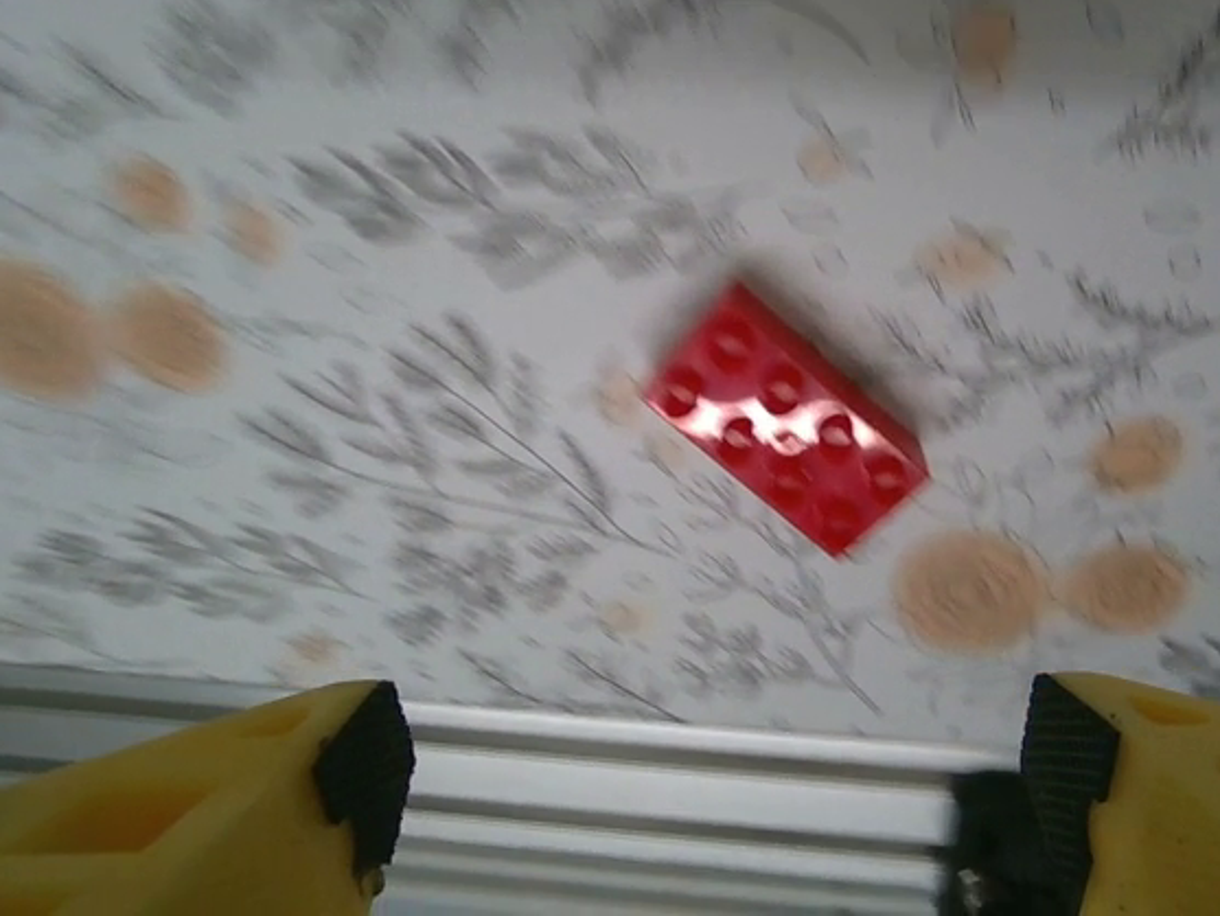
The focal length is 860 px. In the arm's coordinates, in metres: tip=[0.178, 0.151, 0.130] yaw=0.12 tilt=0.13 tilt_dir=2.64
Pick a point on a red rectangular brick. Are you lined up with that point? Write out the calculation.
Red rectangular brick: pixel (783, 445)
Going straight down, the gripper lands at: (760, 383)
Offset right in the image ≈ 0.005 m
Offset up in the image ≈ -0.015 m
Image right, in the arm's axes = (cos(yaw), sin(yaw)) = (cos(0.12), sin(0.12)) = (0.993, 0.120)
Image up, in the arm's axes = (-sin(yaw), cos(yaw)) = (-0.120, 0.993)
Move = offset right × image right + offset up × image up = 0.005 × (0.993, 0.120) + (-0.015) × (-0.120, 0.993) = (0.007, -0.014) m
New position = tip + move = (0.178, 0.151) + (0.007, -0.014) = (0.185, 0.137) m
Length of the move = √(0.007² + (-0.014)²) = 0.016 m
Lined up (within 0.02 m)? 0.016 < 0.02, so yes
